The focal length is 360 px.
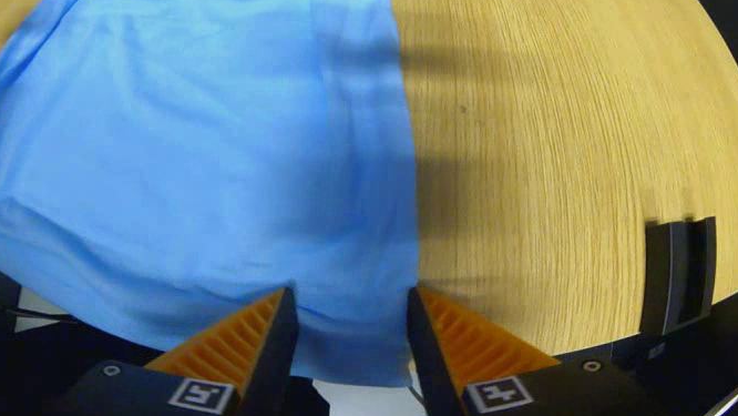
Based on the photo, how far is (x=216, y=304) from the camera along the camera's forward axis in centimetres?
13.9

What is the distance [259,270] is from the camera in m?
0.141

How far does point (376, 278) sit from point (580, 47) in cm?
19.1

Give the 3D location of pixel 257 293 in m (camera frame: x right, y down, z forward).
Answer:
(-0.045, 0.042, 0.140)

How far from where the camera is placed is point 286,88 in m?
0.154

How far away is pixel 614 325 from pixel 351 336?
132mm

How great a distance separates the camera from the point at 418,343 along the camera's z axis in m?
0.126

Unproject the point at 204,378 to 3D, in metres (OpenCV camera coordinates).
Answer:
(-0.045, 0.059, 0.084)

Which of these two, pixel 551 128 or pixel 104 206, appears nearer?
pixel 104 206

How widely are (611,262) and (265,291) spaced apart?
0.533 ft

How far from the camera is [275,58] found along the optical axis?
0.157 m

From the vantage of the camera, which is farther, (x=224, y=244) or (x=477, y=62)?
(x=477, y=62)

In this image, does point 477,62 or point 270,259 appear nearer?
point 270,259

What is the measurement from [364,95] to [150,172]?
0.108m

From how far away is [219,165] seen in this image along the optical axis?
0.476ft

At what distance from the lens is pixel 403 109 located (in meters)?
0.153

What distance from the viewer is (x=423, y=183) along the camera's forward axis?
15.0cm

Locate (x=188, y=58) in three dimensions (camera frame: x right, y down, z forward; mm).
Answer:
(-96, -86, 155)

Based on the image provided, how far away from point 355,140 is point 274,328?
0.092 meters

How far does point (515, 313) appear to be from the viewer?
0.143 metres

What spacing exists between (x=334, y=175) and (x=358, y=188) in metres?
0.012
